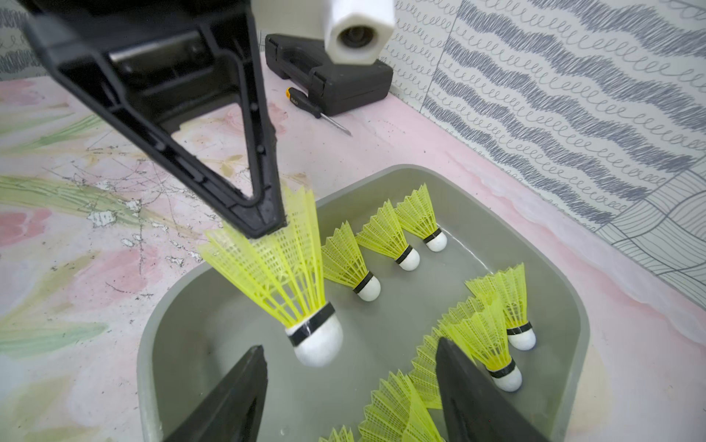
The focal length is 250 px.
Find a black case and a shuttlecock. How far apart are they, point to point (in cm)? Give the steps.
Black case: at (342, 88), depth: about 46.1 cm
Shuttlecock: at (273, 266), depth: about 11.2 cm
Difference in the image plane: about 24.4 cm
Depth difference = 46.1 - 11.2 = 34.9 cm
Distance = sqrt(difference in the image plane^2 + depth difference^2) = sqrt(24.4^2 + 34.9^2) = 42.6 cm
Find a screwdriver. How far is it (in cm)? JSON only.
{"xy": [298, 97], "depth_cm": 47.7}
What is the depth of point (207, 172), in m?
0.098
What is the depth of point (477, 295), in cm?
27.8
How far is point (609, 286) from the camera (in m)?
0.352
